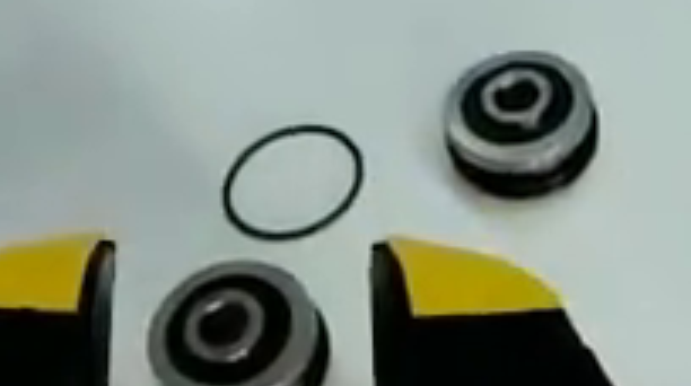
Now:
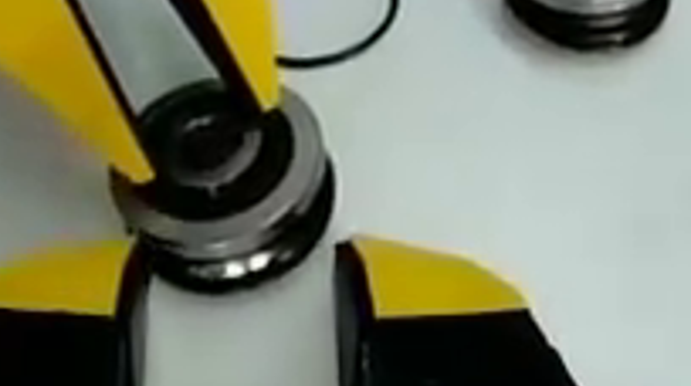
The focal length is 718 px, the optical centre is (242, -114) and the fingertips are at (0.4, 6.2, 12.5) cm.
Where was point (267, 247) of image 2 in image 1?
out of view
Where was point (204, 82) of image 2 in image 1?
[210, 270]
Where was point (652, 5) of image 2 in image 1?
[580, 150]
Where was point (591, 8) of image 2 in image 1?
[528, 167]
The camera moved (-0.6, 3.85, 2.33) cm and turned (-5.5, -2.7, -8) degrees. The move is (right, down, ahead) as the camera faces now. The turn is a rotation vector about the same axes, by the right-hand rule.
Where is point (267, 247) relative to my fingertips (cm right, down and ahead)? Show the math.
Same point in image 1: out of view, so can't triangulate
Depth by eye ≈ 11.5 cm
Right of the camera ≈ 0.4 cm
Down from the camera ≈ 6.3 cm
Offset = (right, down, depth) - fingertips = (0.4, 6.3, 11.5) - (0.4, 6.2, 12.5) = (0.0, 0.1, -1.0) cm
If I closed now, would that point be between the fingertips? yes
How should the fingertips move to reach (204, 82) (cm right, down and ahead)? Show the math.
Same point in image 1: (210, 270)
Lens distortion: too large to triangulate
Depth by eye ≈ 14.2 cm
Right of the camera = (x - centre x) * depth / focal length = (204 - 242) * 14.2 / 718 = -0.8 cm
Down from the camera = (y - centre y) * depth / focal length = (82 - (-114)) * 14.2 / 718 = 3.9 cm
Offset = (right, down, depth) - fingertips = (-0.8, 3.9, 14.2) - (0.4, 6.2, 12.5) = (-1.2, -2.3, 1.7) cm
If I closed now, would that point be between the fingertips? no
